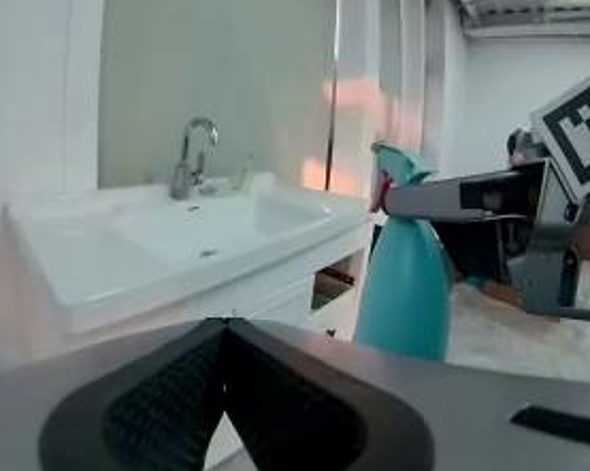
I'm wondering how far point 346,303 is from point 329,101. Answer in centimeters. 132.7 cm
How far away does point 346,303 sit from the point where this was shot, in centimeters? 114.6 cm
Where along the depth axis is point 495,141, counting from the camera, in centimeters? 453.2 cm
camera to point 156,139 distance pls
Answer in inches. 41.3 in
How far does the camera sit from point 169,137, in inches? 42.8 in
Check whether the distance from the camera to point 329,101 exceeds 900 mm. yes
